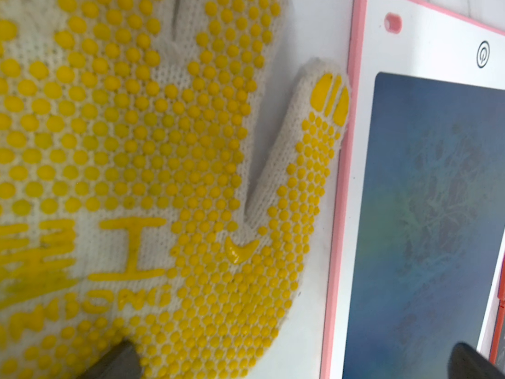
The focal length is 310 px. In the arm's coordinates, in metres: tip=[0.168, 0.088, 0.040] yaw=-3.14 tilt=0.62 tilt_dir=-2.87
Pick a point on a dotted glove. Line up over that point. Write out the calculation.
Dotted glove: at (76, 126)
Spot straight below the gripper: (270, 321)
Error right in the picture ~ -0.044 m
Error up in the picture ~ 0.068 m
Picture right, in the arm's axes = (cos(yaw), sin(yaw)) = (cos(-3.14), sin(-3.14)) = (-1.000, -0.002)
Picture up, in the arm's axes = (-sin(yaw), cos(yaw)) = (0.002, -1.000)
Move = error right * picture right + error up * picture up = -0.044 * (-1.000, -0.002) + 0.068 * (0.002, -1.000) = (0.044, -0.068) m
Goal = tip + move = (0.168, 0.088) + (0.044, -0.068) = (0.212, 0.020) m
Length of the move = sqrt(0.044**2 + (-0.068)**2) = 0.081 m
Already lined up (within 0.02 m)? 0.081 >= 0.02, so no
